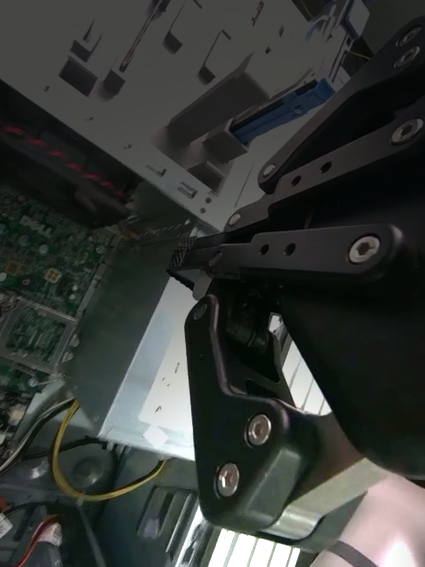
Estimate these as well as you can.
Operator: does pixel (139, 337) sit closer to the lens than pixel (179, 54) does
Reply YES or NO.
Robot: YES
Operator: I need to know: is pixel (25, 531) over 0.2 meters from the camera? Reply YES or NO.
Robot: YES
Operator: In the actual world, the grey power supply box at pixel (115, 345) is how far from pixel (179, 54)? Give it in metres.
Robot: 0.320 meters
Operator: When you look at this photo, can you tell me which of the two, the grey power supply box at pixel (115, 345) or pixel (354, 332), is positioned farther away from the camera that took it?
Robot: the grey power supply box at pixel (115, 345)
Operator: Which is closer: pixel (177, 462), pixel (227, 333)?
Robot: pixel (227, 333)
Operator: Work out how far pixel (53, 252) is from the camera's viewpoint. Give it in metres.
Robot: 0.307 meters
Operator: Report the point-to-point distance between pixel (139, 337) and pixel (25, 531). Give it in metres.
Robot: 0.236 meters
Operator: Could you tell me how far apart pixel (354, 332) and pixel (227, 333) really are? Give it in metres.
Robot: 0.044 meters
